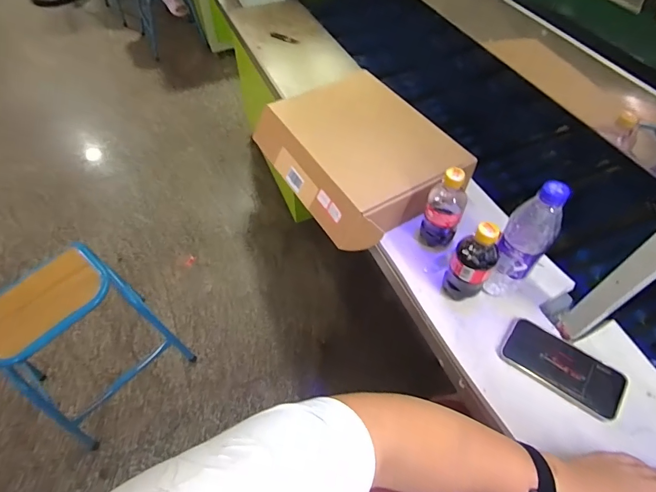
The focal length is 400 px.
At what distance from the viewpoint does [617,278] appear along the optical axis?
0.520 m

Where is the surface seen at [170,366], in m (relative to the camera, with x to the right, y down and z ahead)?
(-0.541, 0.413, 1.361)

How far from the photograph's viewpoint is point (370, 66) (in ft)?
4.159

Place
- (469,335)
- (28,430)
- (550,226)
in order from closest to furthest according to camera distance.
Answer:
(550,226) < (469,335) < (28,430)

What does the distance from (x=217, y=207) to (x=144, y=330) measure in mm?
599

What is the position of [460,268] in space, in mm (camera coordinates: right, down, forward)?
(197, 34, 614)

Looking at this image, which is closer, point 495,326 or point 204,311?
point 495,326

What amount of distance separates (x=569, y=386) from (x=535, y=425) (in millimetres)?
77

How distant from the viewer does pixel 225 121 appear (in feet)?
7.053

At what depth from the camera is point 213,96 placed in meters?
2.278

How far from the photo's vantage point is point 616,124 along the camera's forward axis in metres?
0.747

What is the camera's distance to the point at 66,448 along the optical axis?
1.222 m

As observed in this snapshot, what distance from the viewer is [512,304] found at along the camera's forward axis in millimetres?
664

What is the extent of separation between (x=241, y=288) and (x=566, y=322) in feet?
3.703

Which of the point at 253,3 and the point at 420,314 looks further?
the point at 253,3

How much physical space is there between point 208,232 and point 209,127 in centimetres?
75.3

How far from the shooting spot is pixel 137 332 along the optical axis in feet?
4.663

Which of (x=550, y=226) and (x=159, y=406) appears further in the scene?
(x=159, y=406)

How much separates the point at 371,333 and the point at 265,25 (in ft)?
3.426

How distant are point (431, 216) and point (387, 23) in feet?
2.682

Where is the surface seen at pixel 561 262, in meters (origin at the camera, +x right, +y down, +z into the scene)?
(0.500, 0.035, 0.886)

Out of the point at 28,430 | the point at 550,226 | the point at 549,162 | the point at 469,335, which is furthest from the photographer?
the point at 28,430

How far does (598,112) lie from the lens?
0.832 metres
